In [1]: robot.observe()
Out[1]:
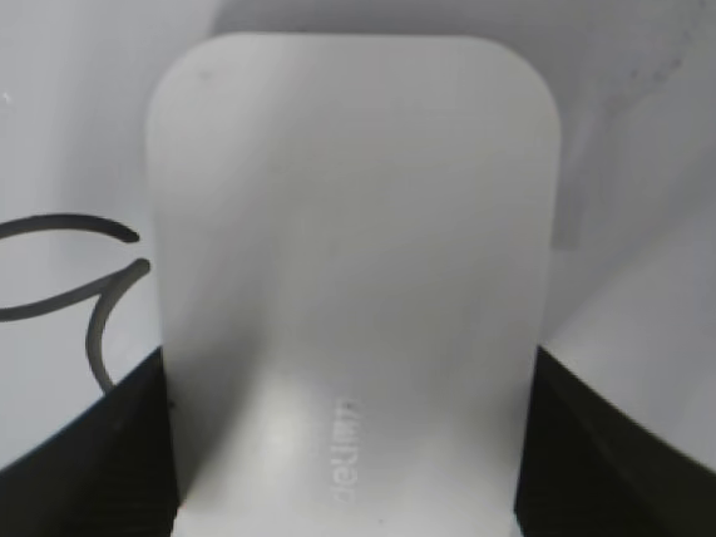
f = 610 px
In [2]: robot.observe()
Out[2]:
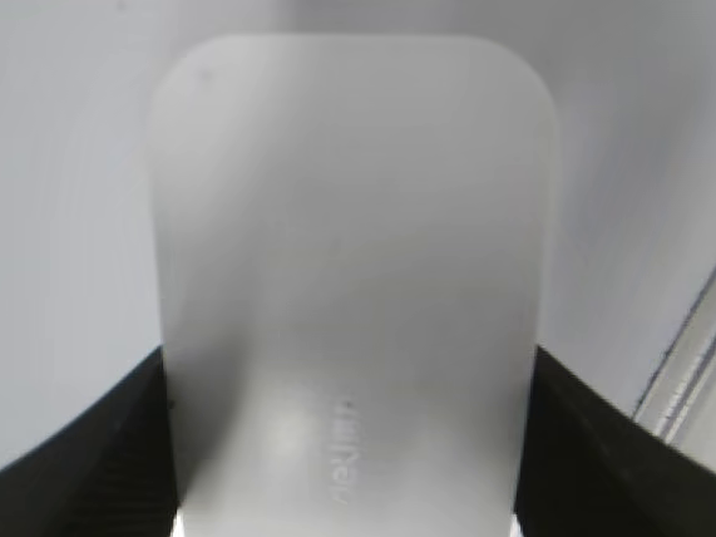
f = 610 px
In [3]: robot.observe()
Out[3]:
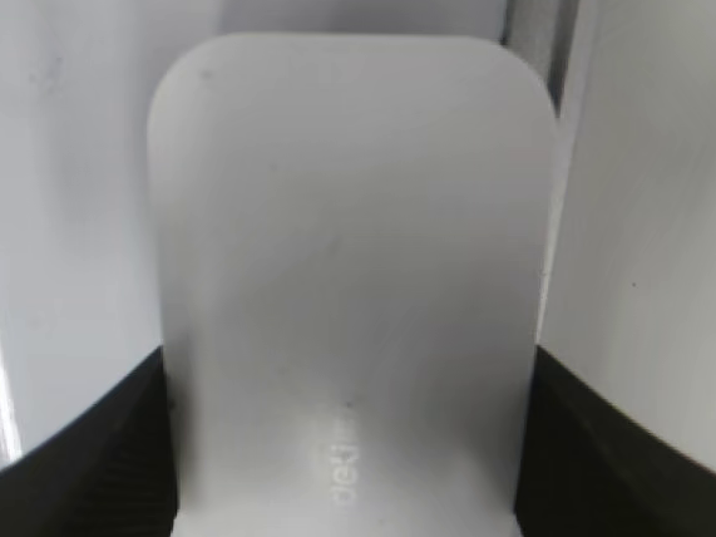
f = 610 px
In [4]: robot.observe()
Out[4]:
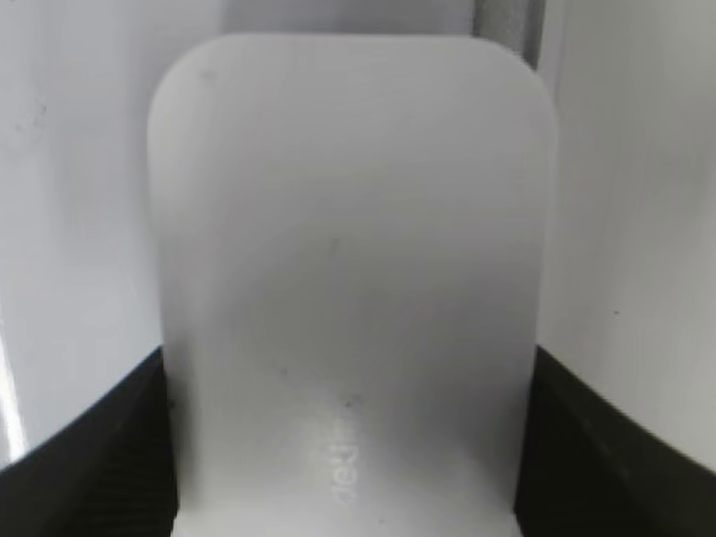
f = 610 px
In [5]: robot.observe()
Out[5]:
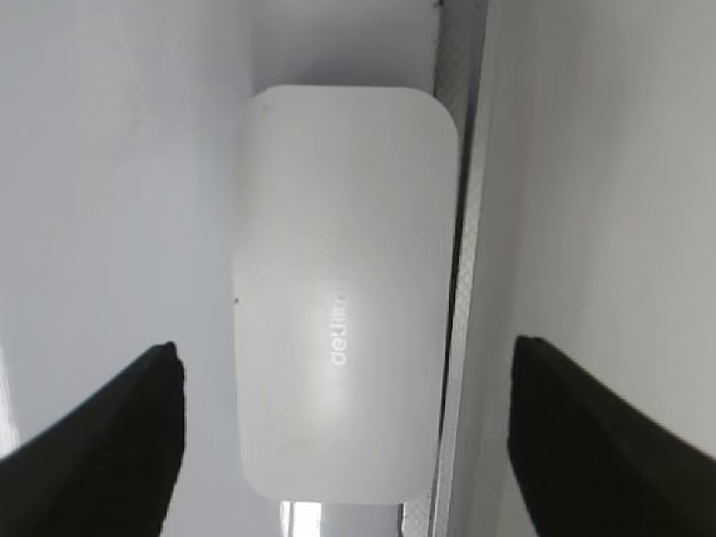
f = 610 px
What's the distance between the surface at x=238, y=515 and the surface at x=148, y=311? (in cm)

9.1 centimetres

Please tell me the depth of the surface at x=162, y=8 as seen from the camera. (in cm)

19.2 centimetres

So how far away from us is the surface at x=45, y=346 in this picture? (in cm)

22.6 centimetres

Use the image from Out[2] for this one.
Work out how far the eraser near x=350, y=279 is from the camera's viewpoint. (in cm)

9.3 centimetres

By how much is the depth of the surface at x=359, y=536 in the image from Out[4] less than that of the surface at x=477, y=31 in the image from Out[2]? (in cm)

7.5 centimetres

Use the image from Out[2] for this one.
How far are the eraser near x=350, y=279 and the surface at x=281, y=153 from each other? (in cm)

2.1 centimetres

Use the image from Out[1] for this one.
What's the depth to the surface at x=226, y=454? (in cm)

10.5 centimetres

